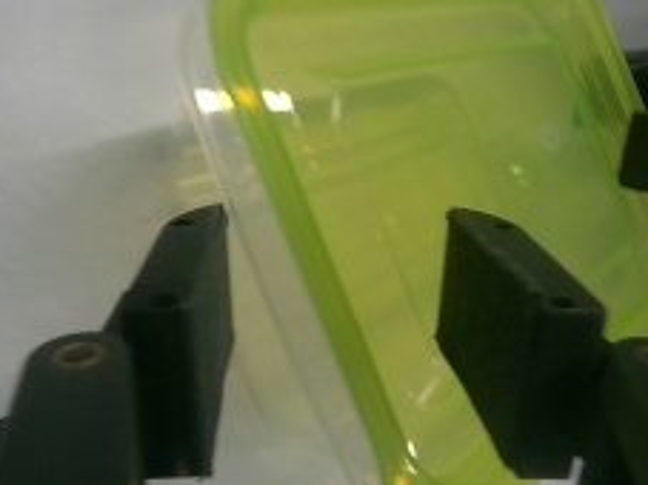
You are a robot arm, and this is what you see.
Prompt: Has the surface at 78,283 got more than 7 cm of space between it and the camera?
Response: Yep

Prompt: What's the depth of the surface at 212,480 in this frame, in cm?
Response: 12.8 cm

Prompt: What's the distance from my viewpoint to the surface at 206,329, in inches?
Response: 3.3 in

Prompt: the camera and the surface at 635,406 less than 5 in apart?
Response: Yep

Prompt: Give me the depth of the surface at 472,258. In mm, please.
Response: 96 mm

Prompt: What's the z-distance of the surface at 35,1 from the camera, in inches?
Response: 5.2 in

